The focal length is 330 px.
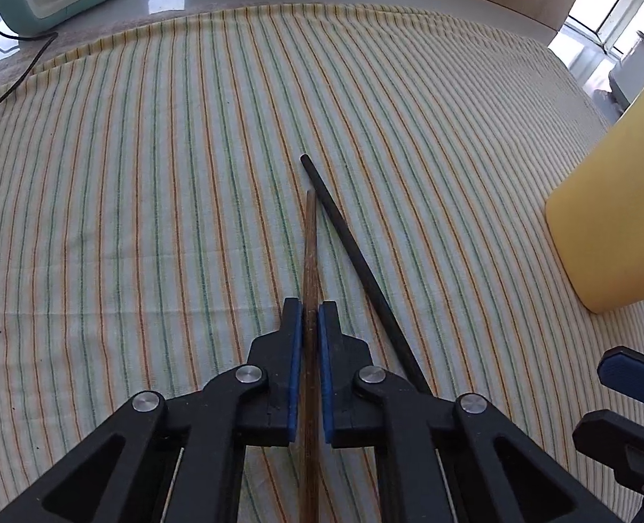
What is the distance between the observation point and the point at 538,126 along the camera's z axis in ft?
0.721

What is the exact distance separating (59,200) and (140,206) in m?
0.048

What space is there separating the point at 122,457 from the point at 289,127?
0.160 meters

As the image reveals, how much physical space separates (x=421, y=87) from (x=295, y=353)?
19.9 cm

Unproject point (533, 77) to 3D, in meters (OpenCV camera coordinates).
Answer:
(0.233, -0.189, 0.258)

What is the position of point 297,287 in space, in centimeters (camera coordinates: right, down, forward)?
(-1.0, 1.1, 13.3)

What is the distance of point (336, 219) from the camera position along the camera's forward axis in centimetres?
14.5

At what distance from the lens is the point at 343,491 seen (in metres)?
0.106

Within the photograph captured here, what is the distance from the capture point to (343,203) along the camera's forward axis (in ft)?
0.497

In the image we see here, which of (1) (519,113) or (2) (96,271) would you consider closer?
(2) (96,271)

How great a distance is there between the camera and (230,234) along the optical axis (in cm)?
13.5

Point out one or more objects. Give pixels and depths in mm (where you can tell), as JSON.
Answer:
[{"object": "cord", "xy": [0, 98]}, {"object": "black chopstick", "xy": [358, 263], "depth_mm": 140}, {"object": "tub", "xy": [641, 210]}, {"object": "striped cloth", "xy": [90, 210], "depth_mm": 123}, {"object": "brown wooden chopstick", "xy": [309, 253], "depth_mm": 139}]

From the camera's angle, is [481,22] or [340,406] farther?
[481,22]

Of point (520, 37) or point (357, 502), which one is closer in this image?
point (357, 502)

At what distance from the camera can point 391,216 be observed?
154mm

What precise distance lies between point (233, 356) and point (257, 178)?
8.0 centimetres

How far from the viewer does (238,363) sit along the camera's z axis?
11.7cm

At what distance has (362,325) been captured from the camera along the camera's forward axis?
0.132 meters
